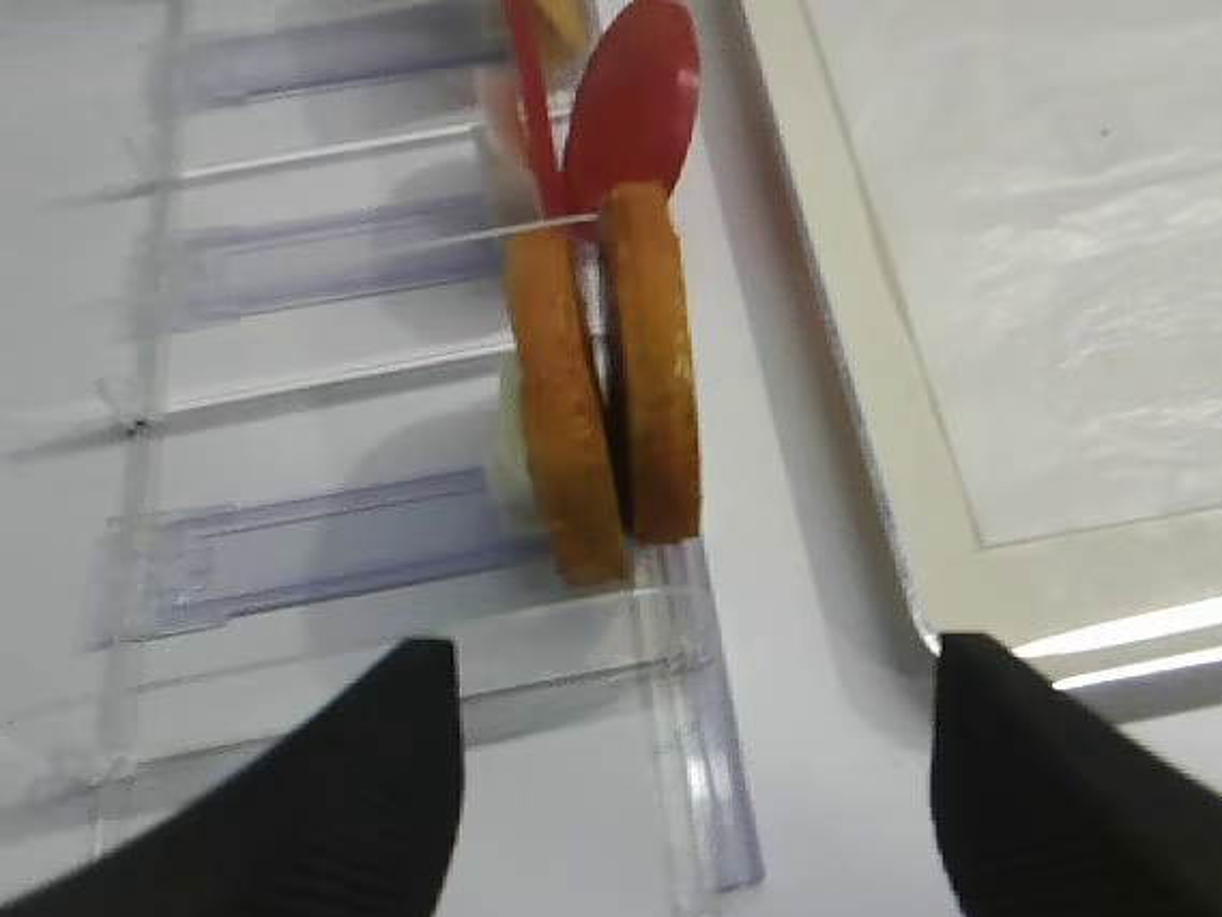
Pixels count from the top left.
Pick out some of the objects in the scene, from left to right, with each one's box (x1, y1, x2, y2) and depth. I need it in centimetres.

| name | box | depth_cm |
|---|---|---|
| clear acrylic rack | [64, 0, 762, 917] | 36.0 |
| red plastic utensil | [563, 0, 700, 215] | 34.9 |

